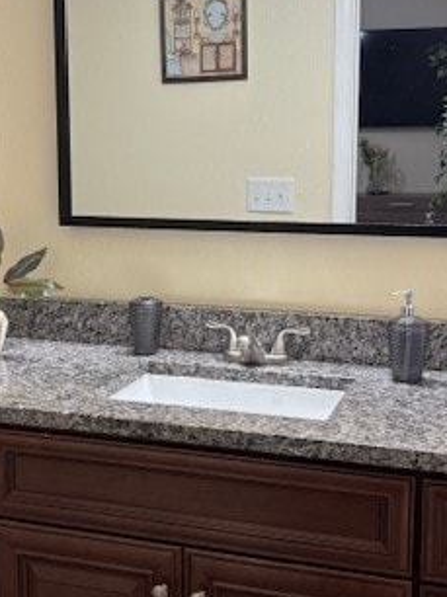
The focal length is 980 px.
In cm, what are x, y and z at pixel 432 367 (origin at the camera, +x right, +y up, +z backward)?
(42, -14, -202)

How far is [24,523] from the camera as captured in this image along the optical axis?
1.76 metres

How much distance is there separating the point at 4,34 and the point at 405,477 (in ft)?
4.55

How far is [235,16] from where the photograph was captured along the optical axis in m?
2.07

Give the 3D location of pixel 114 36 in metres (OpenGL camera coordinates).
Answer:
(-0.24, 0.59, -2.15)

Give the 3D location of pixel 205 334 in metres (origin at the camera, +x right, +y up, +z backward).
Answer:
(-0.04, -0.08, -2.16)

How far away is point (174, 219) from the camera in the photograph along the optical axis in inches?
85.8

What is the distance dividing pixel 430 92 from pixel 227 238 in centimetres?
53

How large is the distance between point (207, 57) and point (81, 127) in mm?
340

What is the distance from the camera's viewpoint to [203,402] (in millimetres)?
2027

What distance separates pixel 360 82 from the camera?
79.1 inches

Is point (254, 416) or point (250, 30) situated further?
point (250, 30)

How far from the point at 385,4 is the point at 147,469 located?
1035 millimetres

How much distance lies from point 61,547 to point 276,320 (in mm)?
671

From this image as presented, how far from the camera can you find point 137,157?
2.18m

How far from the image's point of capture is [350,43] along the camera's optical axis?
2002 millimetres

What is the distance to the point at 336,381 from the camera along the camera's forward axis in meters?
1.96

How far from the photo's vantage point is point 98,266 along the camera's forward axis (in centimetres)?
227

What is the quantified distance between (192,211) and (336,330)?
412mm

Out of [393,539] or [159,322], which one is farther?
[159,322]

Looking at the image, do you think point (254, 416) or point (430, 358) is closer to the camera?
point (254, 416)
